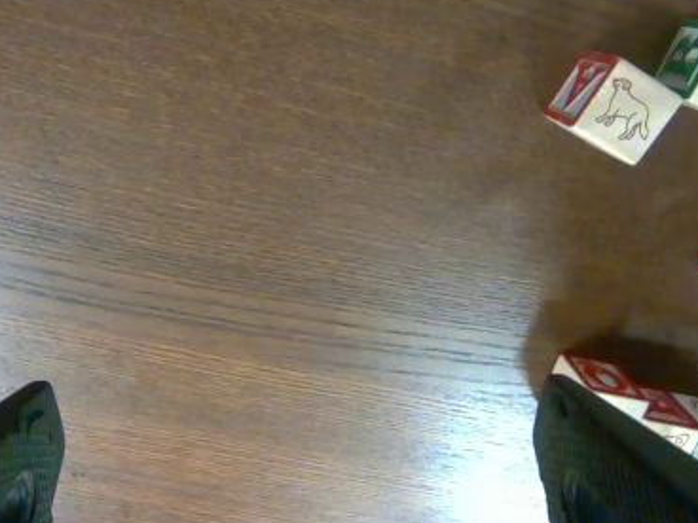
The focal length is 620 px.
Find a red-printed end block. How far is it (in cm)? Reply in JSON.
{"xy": [594, 67], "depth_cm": 23.0}
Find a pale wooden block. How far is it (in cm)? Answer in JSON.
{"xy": [615, 107], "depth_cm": 22.2}
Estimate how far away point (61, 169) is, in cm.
25.5
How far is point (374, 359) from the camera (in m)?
0.288
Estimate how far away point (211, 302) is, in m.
0.276
